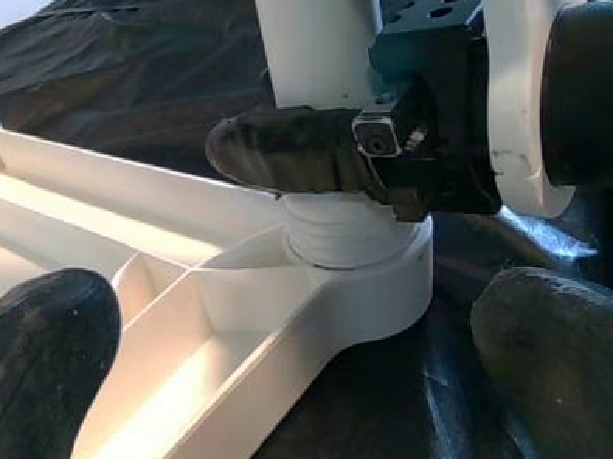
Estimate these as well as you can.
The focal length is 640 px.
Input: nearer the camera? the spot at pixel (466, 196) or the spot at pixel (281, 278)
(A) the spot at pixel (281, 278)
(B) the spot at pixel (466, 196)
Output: (B)
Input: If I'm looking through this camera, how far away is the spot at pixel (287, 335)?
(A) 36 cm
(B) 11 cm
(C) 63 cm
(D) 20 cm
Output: (D)
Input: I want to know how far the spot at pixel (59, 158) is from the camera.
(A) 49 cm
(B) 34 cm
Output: (B)
